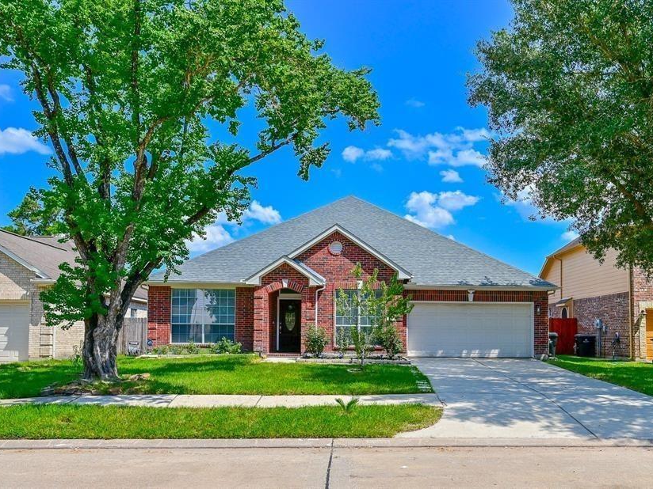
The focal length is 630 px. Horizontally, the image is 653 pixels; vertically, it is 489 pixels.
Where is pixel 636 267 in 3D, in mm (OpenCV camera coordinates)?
(11468, 865, 23039)

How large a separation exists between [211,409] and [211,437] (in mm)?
1632

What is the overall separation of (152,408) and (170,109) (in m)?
5.64

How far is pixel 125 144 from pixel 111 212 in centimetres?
141

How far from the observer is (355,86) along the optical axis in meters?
14.6

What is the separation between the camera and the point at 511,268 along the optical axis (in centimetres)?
2288

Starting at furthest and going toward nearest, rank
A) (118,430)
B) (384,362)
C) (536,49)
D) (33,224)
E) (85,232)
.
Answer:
(33,224) → (384,362) → (536,49) → (85,232) → (118,430)

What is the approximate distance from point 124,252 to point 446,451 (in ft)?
26.6

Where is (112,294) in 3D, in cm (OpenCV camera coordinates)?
(-445, 105, 1334)

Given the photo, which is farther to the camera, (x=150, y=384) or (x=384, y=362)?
(x=384, y=362)

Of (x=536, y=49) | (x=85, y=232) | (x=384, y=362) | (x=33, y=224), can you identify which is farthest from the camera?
(x=33, y=224)

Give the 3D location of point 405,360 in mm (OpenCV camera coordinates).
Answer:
(2471, 3635, 19731)

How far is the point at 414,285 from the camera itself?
21.5 metres

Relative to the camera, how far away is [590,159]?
13621 millimetres

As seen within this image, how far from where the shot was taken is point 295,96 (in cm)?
1353

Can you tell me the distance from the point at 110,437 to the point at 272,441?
2.25m

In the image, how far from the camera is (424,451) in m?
8.15

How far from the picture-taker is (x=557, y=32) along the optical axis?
14.1 m

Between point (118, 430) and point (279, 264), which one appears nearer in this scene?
point (118, 430)

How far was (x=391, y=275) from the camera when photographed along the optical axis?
21.1 meters

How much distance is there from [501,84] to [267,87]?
659cm

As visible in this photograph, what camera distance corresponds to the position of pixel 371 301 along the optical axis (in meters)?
16.2

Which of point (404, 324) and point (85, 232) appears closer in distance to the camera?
point (85, 232)
